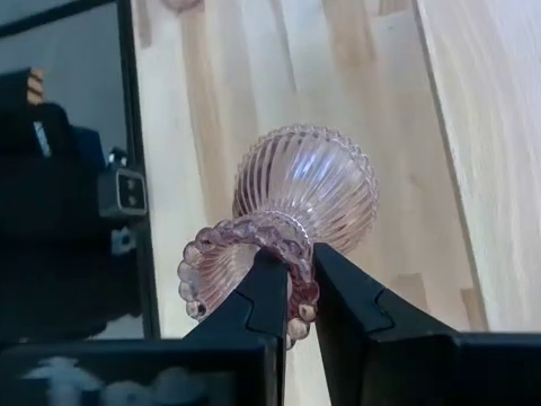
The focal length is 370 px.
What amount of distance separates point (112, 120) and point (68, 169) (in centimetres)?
74.8

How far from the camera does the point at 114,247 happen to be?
0.788 metres

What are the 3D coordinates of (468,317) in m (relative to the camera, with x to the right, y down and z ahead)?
(0.177, 0.102, 0.327)

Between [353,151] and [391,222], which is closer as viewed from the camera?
[353,151]

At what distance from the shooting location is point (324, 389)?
0.349m

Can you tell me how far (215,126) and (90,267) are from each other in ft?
1.688

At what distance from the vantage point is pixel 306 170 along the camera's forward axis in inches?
5.35

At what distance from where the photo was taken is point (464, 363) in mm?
37

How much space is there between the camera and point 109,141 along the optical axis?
141.3 centimetres

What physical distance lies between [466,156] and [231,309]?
7.44 inches

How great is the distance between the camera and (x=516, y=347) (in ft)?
0.113

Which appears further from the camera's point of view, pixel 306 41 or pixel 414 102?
pixel 306 41

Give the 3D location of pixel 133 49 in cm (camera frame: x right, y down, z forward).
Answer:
(-16.9, -19.0, 44.8)

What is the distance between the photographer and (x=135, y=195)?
15.40 inches

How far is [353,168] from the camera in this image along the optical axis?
5.65 inches

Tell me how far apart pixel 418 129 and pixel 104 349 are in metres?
0.370

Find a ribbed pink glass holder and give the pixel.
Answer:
(299, 209)

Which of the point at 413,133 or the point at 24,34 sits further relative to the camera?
the point at 24,34
